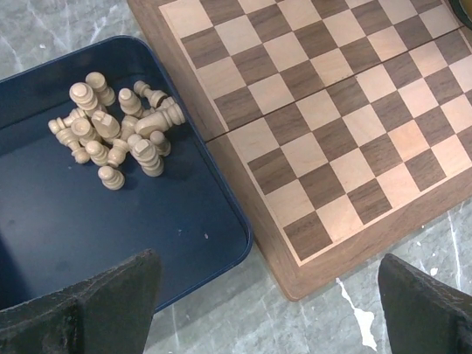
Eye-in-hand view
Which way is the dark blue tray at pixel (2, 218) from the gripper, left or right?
Left, I think.
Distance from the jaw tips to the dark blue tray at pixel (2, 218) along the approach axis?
The dark blue tray at pixel (2, 218): 94 mm.
